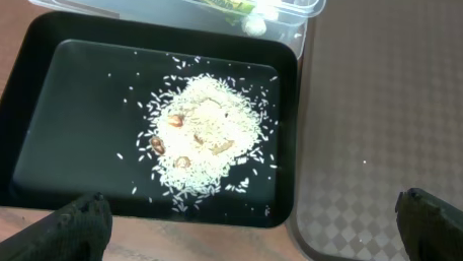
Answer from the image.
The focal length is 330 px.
Q: From the tips of the fingers, how far is it to the black tray at (94, 61)? I need it in millimeters.
A: Around 318 millimeters to the black tray at (94, 61).
